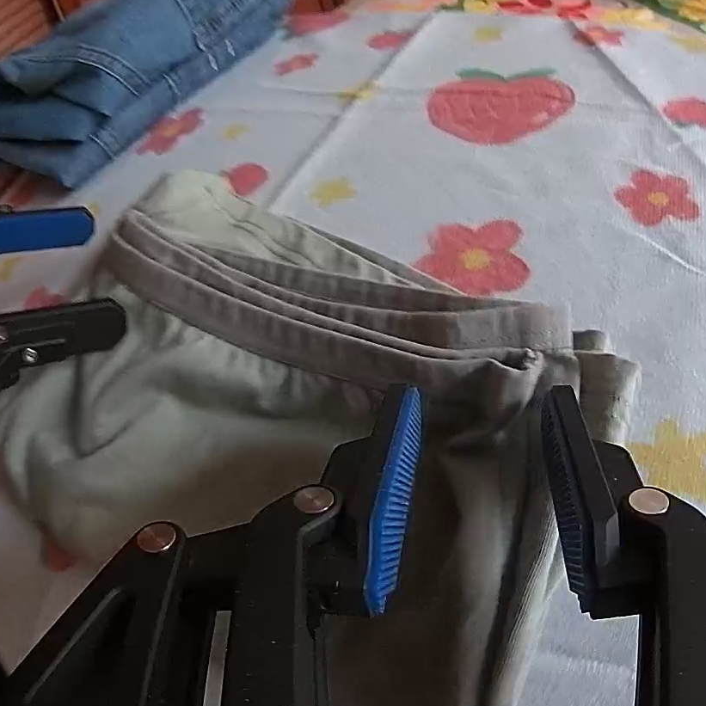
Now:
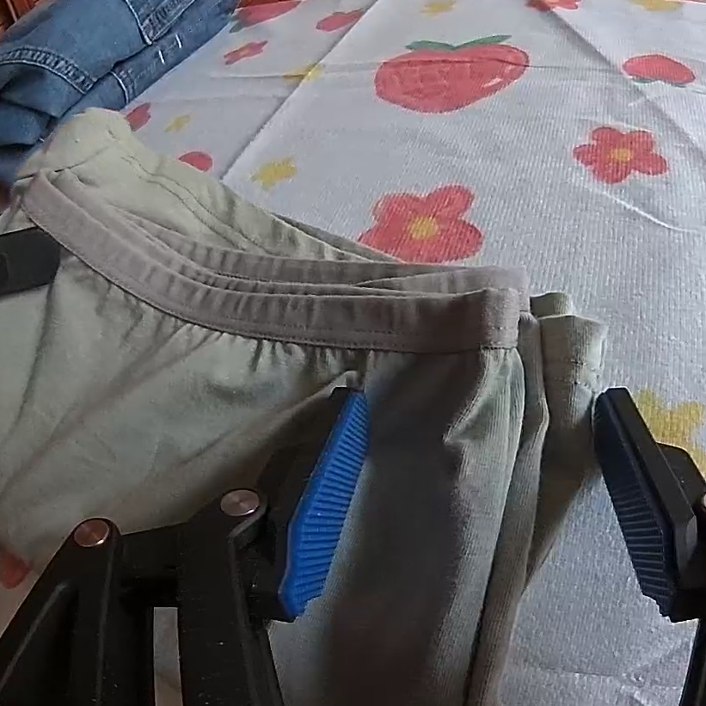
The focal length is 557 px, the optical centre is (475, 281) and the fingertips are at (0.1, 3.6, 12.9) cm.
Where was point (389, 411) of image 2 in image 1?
[438, 433]
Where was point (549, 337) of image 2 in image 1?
[587, 371]
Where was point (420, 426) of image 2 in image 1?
[467, 439]
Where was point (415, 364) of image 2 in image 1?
[465, 392]
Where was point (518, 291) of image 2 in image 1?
[562, 328]
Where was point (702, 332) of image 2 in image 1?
out of view
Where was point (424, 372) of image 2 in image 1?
[473, 400]
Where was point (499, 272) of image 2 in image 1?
[545, 310]
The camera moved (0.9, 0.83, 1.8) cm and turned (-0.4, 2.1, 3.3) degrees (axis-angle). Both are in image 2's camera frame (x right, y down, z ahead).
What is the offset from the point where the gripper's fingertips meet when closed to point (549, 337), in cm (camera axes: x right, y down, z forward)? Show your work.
In image 1: (587, 371)
Lens distortion: too large to triangulate
Depth by eye ≈ 13.5 cm
Right of the camera = (x − centre x) × depth / focal length = (549 − 475) × 13.5 / 557 = 1.8 cm
Down from the camera = (y − centre y) × depth / focal length = (337 − 281) × 13.5 / 557 = 1.4 cm
From the fingertips = (right, down, depth) − fingertips = (1.8, 1.4, 13.5) − (0.1, 3.6, 12.9) = (1.7, -2.2, 0.6) cm
Would the fingertips close on that exact spot? no
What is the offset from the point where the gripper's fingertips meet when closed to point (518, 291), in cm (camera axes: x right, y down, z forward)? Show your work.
In image 1: (562, 328)
Lens distortion: small
Without the rotation = (562, 328) rotated by (0.4, -2.1, -3.3) degrees = (544, 319)
Disparity in y = 319 − 291 = 28 px
Pixels from centre = 319 − 281 = 38 px
Depth = (focal length × move down − pixels from centre × move ahead) / disparity = (557 × 0.83 − 38 × 1.8) / 28 = (462.31 − 68.4) / 28 = 393.91 / 28 = 14.1 cm
Right of the camera = (x − centre x) × depth / focal length = (518 − 475) × 14.1 / 557 = 1.1 cm
Down from the camera = (y − centre y) × depth / focal length = (291 − 281) × 14.1 / 557 = 0.3 cm
From the fingertips = (right, down, depth) − fingertips = (1.1, 0.3, 14.1) − (0.1, 3.6, 12.9) = (1.0, -3.3, 1.2) cm
Would the fingertips close on that exact spot? no
